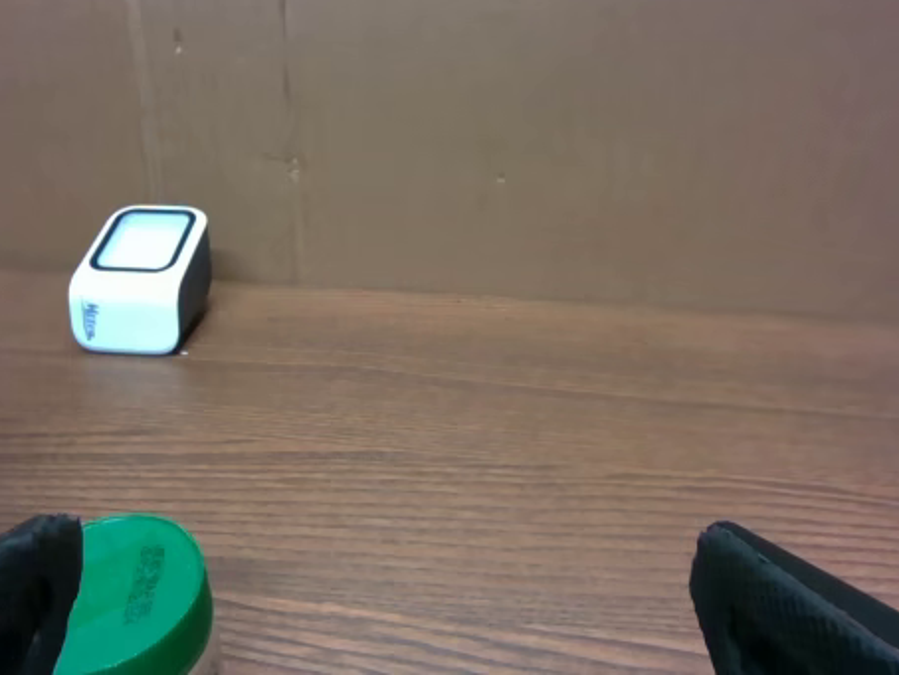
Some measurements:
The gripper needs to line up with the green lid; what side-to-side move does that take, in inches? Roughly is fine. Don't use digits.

three inches to the left

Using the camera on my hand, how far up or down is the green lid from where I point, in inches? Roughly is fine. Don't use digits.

three inches down

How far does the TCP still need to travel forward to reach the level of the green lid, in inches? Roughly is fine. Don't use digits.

two inches

